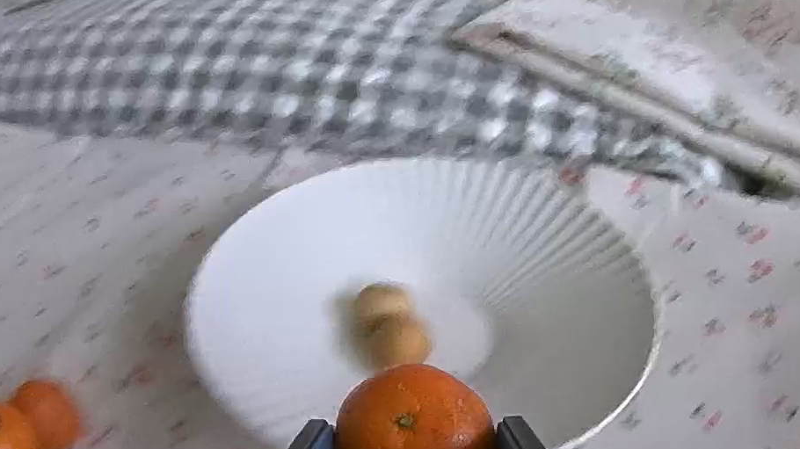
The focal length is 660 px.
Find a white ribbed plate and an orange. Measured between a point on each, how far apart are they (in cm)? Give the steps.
White ribbed plate: at (536, 304), depth ~ 32.3 cm
Orange: at (414, 435), depth ~ 13.1 cm
Offset in the image plane ~ 6.2 cm
Depth offset = 32.3 - 13.1 = 19.2 cm
Straight-line distance = sqrt(offset in the image plane**2 + depth offset**2) = sqrt(6.2**2 + 19.2**2) = 20.2 cm
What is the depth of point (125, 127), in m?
0.494
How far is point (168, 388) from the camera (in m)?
0.302
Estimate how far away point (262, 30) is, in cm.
50.5
